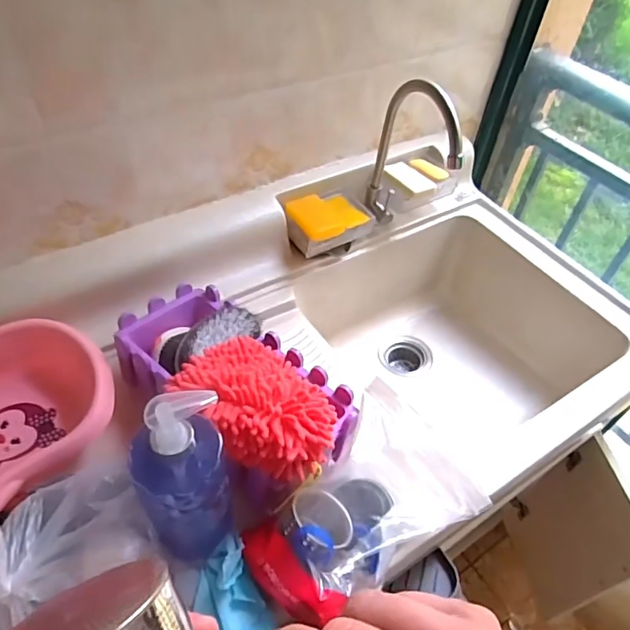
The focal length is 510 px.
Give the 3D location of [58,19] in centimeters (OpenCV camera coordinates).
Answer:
(-28.9, -33.2, 57.0)

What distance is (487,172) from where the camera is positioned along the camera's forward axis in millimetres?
1261

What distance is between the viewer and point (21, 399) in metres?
0.685

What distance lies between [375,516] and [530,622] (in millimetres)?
1213

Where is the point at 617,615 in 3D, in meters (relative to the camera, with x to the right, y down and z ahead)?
(0.755, 0.751, 1.266)

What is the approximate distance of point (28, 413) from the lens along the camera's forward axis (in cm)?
67.6

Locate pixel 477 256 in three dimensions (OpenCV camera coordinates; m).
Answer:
(0.345, -0.125, 1.078)

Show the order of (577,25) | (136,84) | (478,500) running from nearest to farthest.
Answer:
(478,500) → (136,84) → (577,25)

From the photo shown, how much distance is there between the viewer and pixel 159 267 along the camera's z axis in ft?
2.748

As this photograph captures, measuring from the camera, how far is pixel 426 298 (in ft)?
3.850

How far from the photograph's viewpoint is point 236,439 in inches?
19.71

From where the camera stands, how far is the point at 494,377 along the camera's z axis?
1074mm

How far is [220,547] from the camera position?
56.3 centimetres

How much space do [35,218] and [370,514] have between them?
1.967 feet

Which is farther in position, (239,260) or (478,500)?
(239,260)

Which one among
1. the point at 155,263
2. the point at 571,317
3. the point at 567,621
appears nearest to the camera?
the point at 155,263

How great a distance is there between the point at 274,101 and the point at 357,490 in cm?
60.5

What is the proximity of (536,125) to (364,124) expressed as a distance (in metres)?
0.497

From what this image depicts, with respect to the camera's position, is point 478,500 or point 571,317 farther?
point 571,317

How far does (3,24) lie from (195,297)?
1.268ft

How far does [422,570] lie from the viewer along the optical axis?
63.7 centimetres

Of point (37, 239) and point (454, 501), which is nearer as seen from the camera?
point (454, 501)

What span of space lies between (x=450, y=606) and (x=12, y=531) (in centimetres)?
46.3
